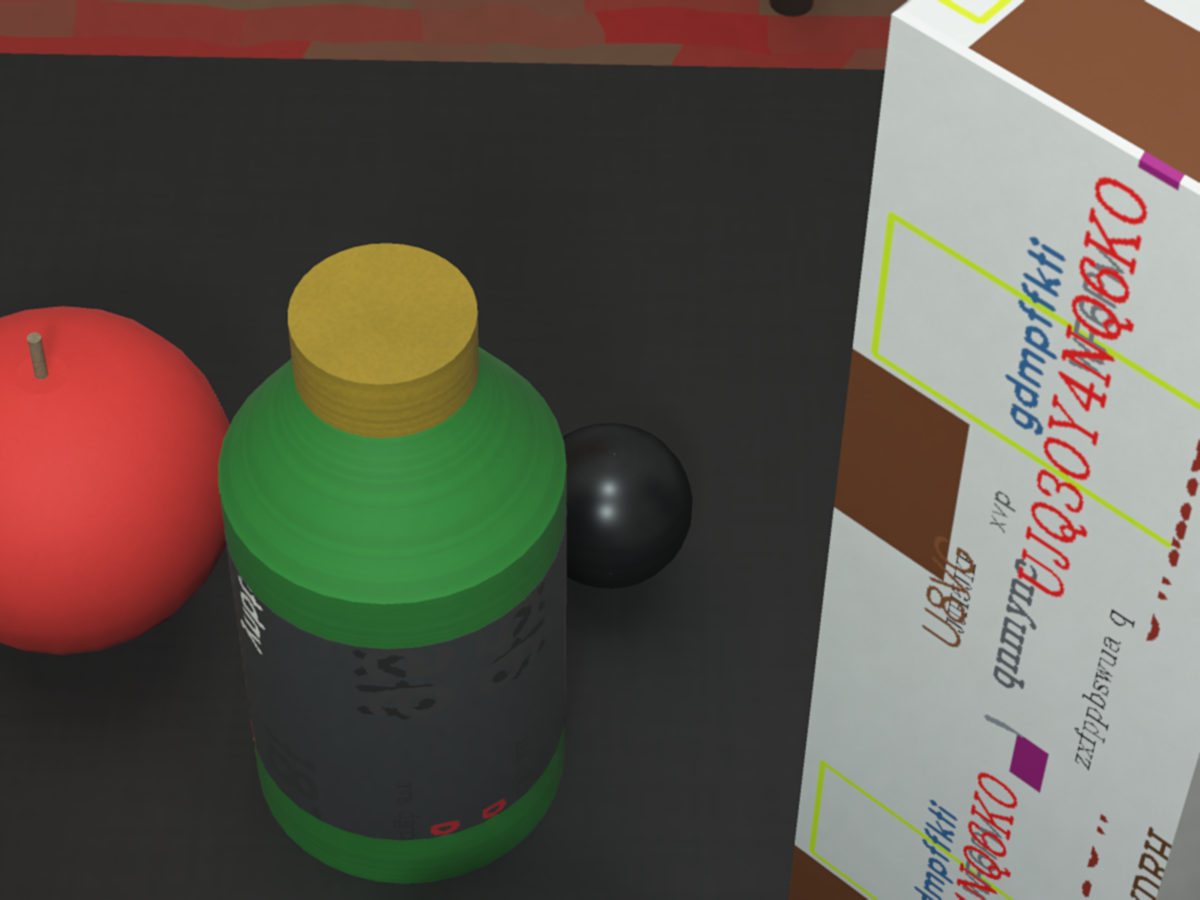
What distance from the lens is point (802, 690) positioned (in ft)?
1.906

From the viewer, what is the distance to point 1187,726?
428mm

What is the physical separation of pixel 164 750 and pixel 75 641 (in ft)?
0.093

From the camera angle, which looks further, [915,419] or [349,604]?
[349,604]

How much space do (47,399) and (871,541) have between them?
169 mm

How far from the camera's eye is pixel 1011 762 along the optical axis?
0.466 metres

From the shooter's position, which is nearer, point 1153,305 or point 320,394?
point 1153,305

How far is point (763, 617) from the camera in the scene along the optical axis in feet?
1.942

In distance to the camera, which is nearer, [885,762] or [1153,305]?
[1153,305]

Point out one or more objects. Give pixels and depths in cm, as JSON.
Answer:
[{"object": "ball", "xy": [622, 505], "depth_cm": 57.2}]

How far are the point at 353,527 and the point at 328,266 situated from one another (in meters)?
0.042

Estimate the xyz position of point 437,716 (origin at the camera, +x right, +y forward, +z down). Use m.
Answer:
(-0.028, 0.512, 0.045)

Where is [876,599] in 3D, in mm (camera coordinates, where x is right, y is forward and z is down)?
(43, 465, 23)

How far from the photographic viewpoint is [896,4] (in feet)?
6.189

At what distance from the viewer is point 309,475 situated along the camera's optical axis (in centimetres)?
48.3

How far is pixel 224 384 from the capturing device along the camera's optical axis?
2.062 feet

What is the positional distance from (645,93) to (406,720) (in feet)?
0.722

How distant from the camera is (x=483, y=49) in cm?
185.6
